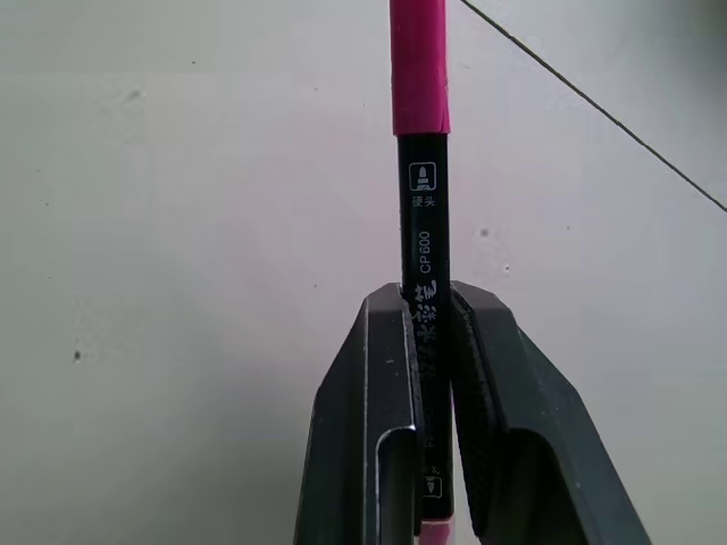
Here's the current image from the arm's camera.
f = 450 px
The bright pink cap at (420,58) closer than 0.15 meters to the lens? Yes
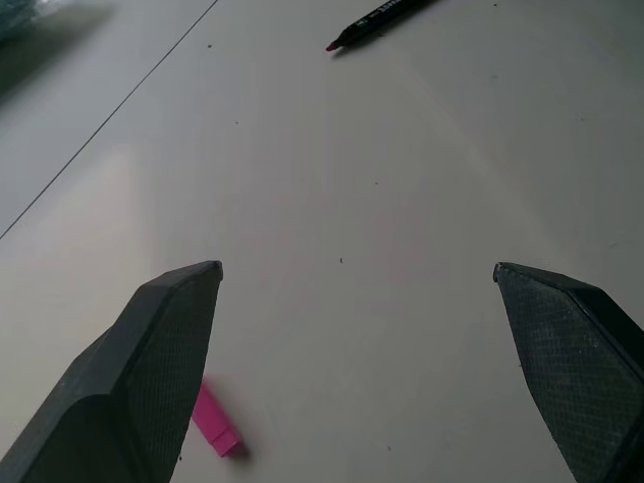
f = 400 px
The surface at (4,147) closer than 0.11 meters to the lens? No
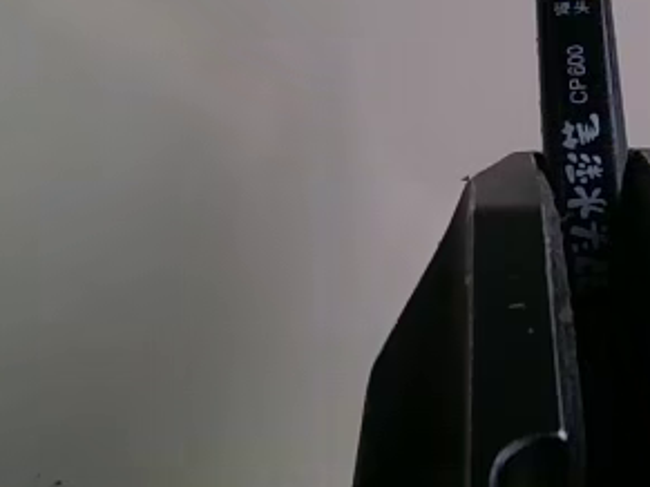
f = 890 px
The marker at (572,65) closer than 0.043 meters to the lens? No
